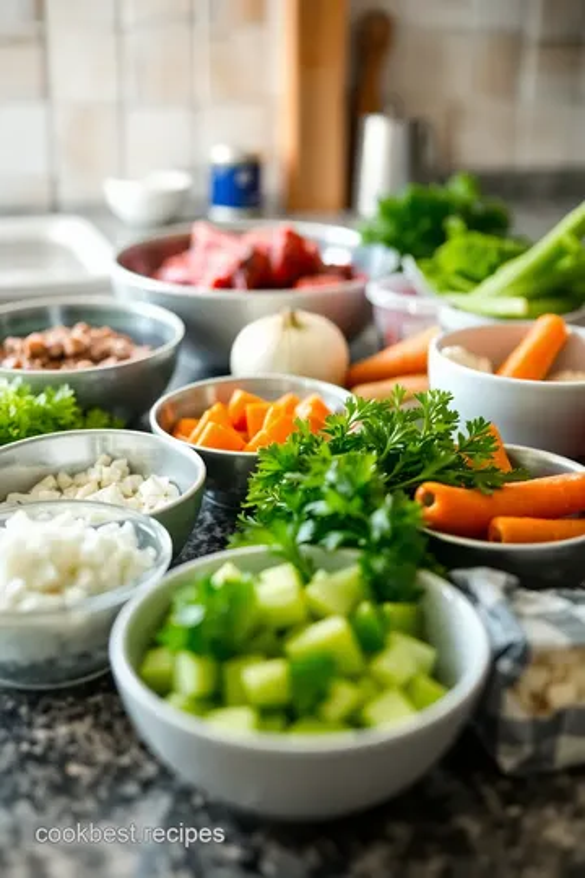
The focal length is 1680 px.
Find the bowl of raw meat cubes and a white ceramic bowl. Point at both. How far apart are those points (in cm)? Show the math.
Bowl of raw meat cubes: pixel (246, 277), depth ~ 127.5 cm
White ceramic bowl: pixel (303, 758), depth ~ 77.6 cm
Offset across the image ~ 27.3 cm
Depth offset = 127.5 - 77.6 = 49.9 cm
Straight-line distance = sqrt(offset across the image**2 + depth offset**2) = sqrt(27.3**2 + 49.9**2) = 56.9 cm
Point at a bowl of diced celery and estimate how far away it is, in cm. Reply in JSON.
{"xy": [296, 680], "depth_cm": 80.2}
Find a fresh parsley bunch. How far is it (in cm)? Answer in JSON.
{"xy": [366, 486], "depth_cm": 89.4}
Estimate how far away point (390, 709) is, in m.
0.808
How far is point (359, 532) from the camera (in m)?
0.885
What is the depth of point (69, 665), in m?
0.883
